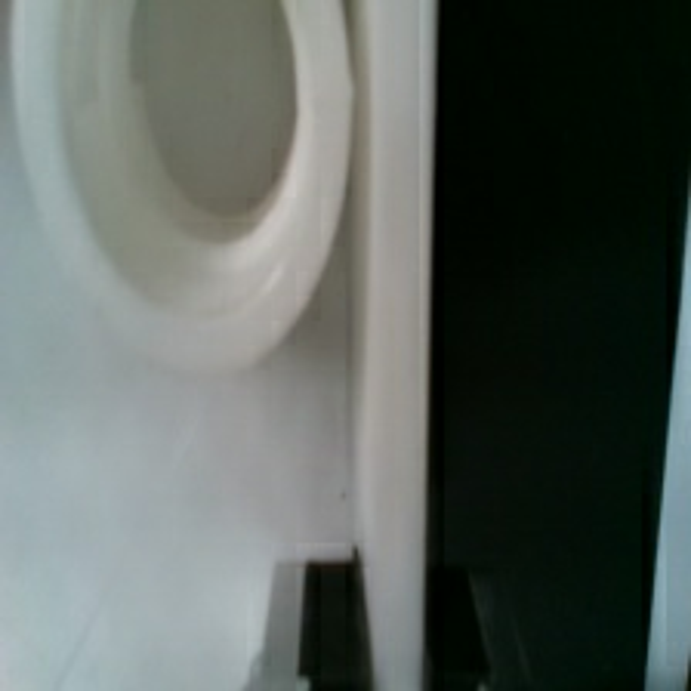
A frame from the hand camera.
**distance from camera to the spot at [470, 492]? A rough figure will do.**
That's 10 cm.

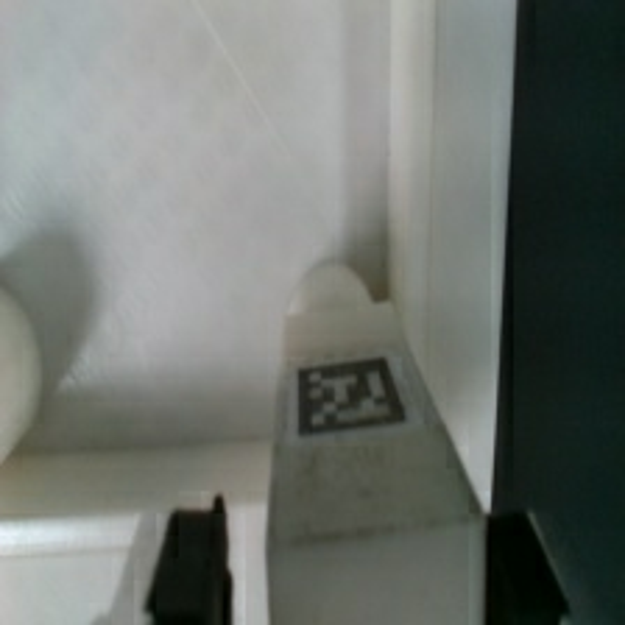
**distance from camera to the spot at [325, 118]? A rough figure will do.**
That's 14 cm.

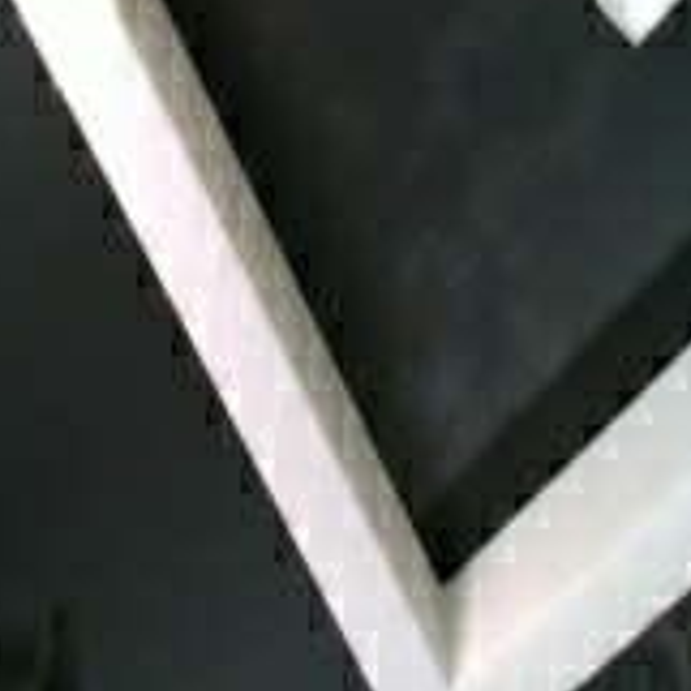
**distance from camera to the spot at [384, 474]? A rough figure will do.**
That's 22 cm.

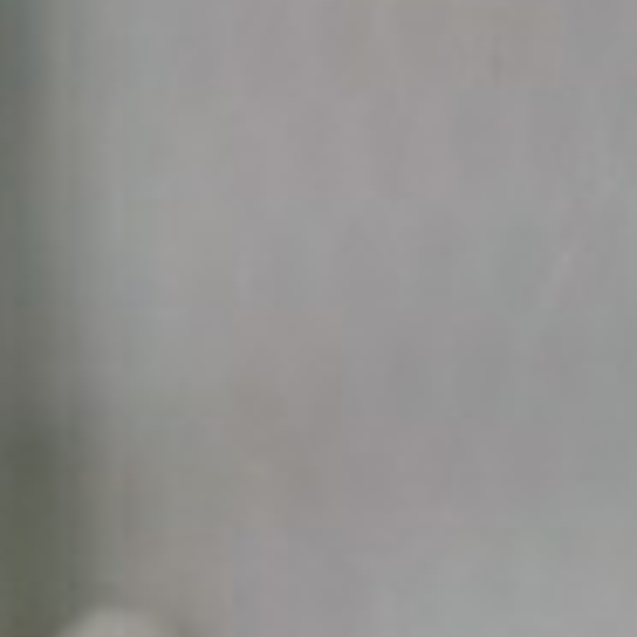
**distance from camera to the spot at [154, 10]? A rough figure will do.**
That's 14 cm.

